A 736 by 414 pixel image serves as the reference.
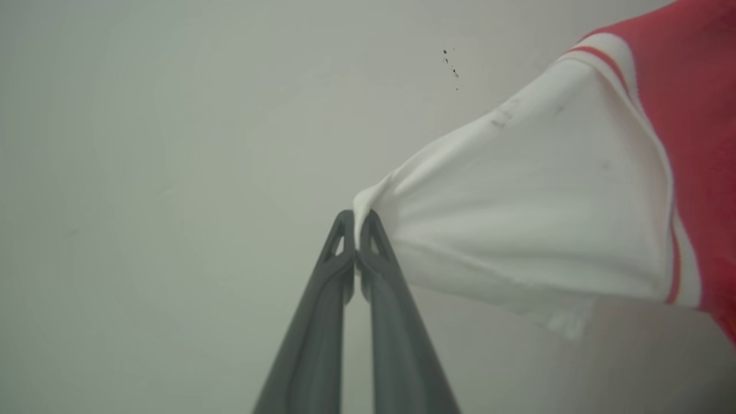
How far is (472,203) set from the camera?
13.1 centimetres

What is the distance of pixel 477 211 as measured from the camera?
131 mm

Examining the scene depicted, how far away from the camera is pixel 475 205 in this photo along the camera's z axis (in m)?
0.13

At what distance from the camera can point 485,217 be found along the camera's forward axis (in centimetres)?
13.1

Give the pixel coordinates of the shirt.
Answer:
(517, 218)
